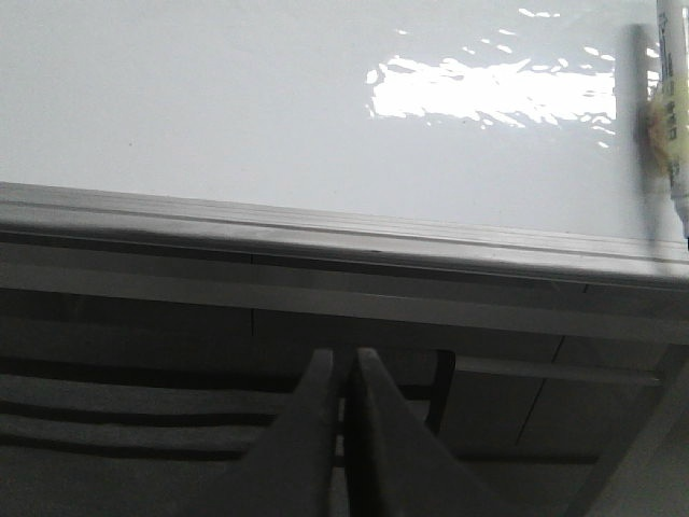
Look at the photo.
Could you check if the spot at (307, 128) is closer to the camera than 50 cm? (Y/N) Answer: Y
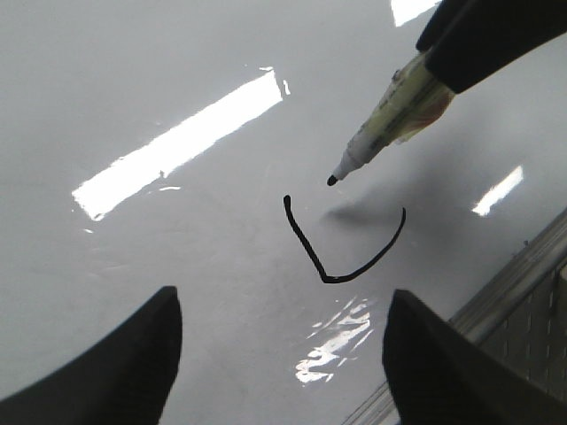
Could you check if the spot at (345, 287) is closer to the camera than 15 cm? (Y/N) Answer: N
